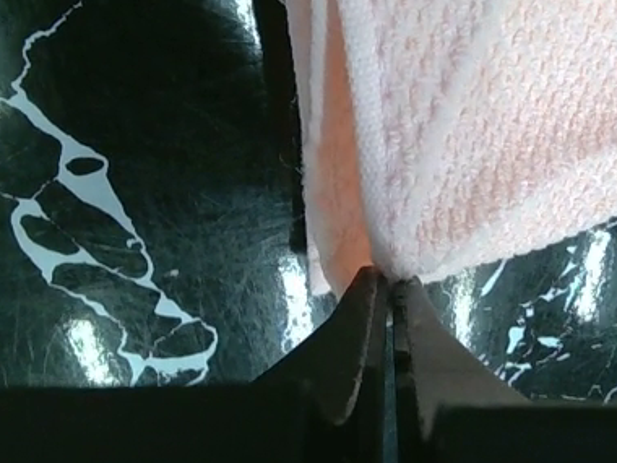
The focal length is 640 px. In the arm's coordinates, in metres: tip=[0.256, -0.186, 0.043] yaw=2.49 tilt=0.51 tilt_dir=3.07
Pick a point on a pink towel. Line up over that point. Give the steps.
Pink towel: pixel (569, 18)
Going straight down, the gripper lands at: (371, 255)
Error right in the picture ~ 0.052 m
Error up in the picture ~ 0.052 m
Picture right, in the arm's axes = (cos(yaw), sin(yaw)) = (cos(2.49), sin(2.49)) = (-0.795, 0.606)
Picture up, in the arm's axes = (-sin(yaw), cos(yaw)) = (-0.606, -0.795)
Move = error right * picture right + error up * picture up = 0.052 * (-0.795, 0.606) + 0.052 * (-0.606, -0.795) = (-0.073, -0.010) m
New position = tip + move = (0.256, -0.186) + (-0.073, -0.010) = (0.183, -0.196) m
Distance to move = sqrt((-0.073)**2 + (-0.010)**2) = 0.074 m
Lined up before the move (within 0.02 m)? 0.074 >= 0.02, so no
